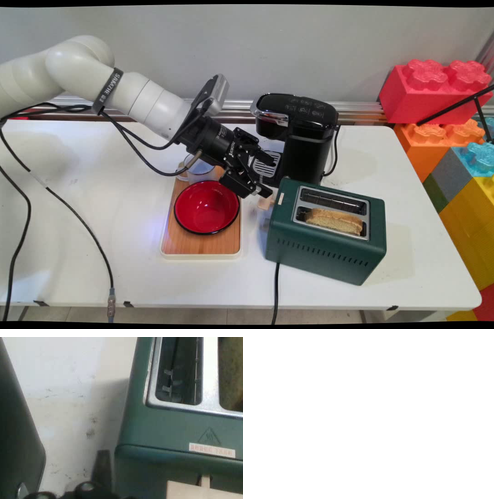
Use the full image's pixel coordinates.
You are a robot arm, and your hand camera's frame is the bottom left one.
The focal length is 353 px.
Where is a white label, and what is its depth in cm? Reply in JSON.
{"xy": [211, 448], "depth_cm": 23.8}
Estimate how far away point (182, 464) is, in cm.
23.7
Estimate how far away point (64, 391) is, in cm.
47.6
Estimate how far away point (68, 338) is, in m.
0.54
